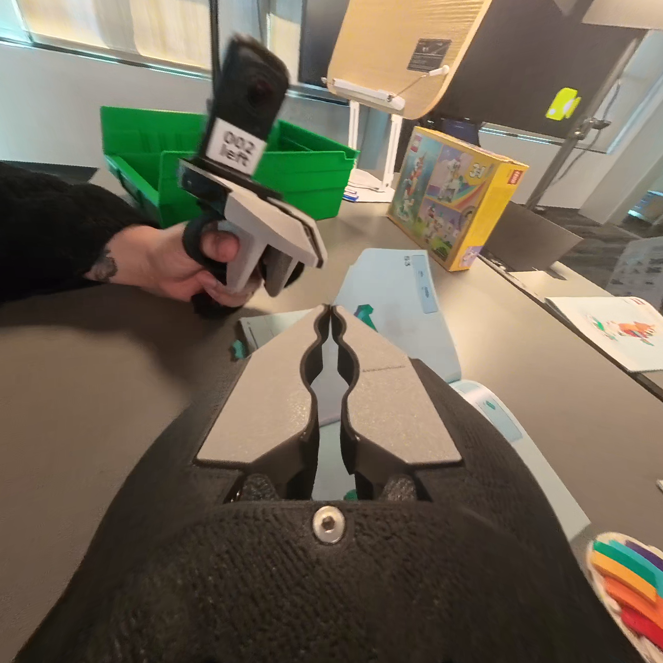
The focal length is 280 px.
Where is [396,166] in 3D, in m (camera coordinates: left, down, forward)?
(-0.387, -0.980, 1.656)

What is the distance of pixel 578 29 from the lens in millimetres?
1335

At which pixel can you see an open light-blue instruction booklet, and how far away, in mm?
(502, 412), 212 mm

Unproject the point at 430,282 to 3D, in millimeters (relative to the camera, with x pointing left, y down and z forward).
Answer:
(-71, -36, 201)

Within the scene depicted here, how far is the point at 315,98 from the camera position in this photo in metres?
2.350

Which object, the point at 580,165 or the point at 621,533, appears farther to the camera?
the point at 580,165

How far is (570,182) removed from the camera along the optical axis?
368.6 cm

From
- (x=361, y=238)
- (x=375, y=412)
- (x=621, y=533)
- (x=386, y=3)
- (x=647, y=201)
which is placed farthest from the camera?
(x=647, y=201)

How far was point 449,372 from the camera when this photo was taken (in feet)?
0.762

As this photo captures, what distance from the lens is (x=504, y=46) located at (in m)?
1.314

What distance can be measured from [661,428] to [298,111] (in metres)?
2.966

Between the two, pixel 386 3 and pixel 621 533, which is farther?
pixel 386 3

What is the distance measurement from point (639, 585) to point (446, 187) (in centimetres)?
41.4

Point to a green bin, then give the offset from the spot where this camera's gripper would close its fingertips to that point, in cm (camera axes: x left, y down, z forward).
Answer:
(305, 172), offset (3.6, -20.5, 23.0)

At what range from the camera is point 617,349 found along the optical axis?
0.329 m

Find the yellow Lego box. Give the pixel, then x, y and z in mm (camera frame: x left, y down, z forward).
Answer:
(452, 201), at (-166, -180, 384)

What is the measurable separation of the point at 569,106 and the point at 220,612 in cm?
241.9

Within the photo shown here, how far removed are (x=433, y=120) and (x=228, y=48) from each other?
1664 millimetres

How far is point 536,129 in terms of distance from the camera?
1610mm

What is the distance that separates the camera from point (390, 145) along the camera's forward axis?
54.7 cm

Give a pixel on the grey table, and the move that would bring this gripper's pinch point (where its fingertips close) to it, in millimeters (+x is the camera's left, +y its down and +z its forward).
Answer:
(107, 376), offset (160, 46, 47)
